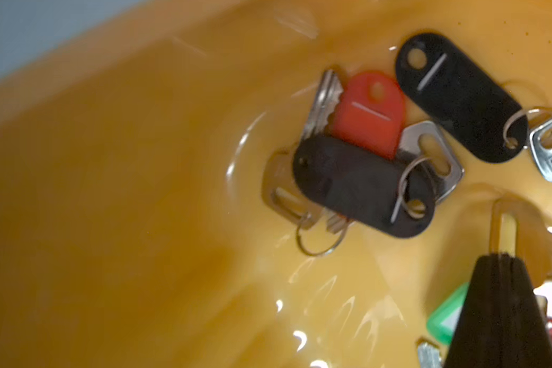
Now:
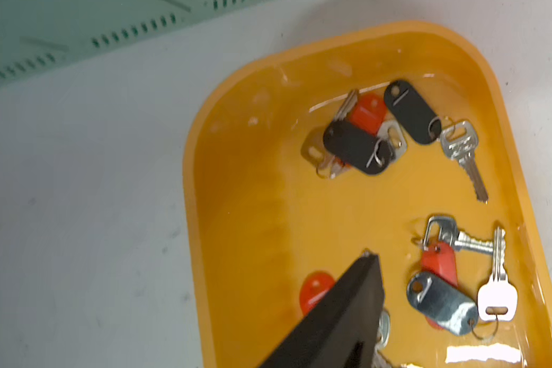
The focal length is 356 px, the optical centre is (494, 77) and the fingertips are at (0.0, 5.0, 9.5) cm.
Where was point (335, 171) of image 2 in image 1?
[335, 229]
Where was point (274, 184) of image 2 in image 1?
[228, 264]
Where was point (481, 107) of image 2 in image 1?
out of view
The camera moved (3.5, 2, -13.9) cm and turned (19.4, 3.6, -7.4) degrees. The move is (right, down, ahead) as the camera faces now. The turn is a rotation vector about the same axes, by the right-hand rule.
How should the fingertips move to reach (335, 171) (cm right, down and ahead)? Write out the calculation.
Same point in image 1: (335, 229)
Lens distortion: small
Without the rotation = (335, 229) rotated by (-19.4, -3.6, 7.4) degrees = (232, 380)
Shift in y = 380 − 171 = 209 px
Pixels from centre = 380 − 77 = 303 px
Depth = (focal length × move down − pixels from centre × move ahead) ÷ shift = (356 × 2 − 303 × (-13.9)) ÷ 209 = (712 − (-4211.7)) ÷ 209 = 4923.7 ÷ 209 = 23.6 cm
Right of the camera ≈ -10.5 cm
Down from the camera ≈ 5.8 cm
From the fingertips = (right, down, depth) − fingertips = (-10.5, 5.8, 23.6) − (0.0, 5.0, 9.5) = (-10.5, 0.8, 14.1) cm
Between the fingers? no
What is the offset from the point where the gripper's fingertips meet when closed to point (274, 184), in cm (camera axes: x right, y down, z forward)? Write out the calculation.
Same point in image 1: (228, 264)
Lens distortion: small
Without the rotation = (228, 264) rotated by (-19.4, -3.6, 7.4) degrees = (66, 423)
Shift in y = 423 − 184 = 239 px
Pixels from centre = 423 − 77 = 346 px
Depth = (focal length × move down − pixels from centre × move ahead) ÷ shift = (356 × 2 − 346 × (-13.9)) ÷ 239 = (712 − (-4809.4)) ÷ 239 = 5521.4 ÷ 239 = 23.1 cm
Right of the camera ≈ -14.4 cm
Down from the camera ≈ 6.5 cm
From the fingertips = (right, down, depth) − fingertips = (-14.4, 6.5, 23.1) − (0.0, 5.0, 9.5) = (-14.4, 1.5, 13.6) cm
Between the fingers? no
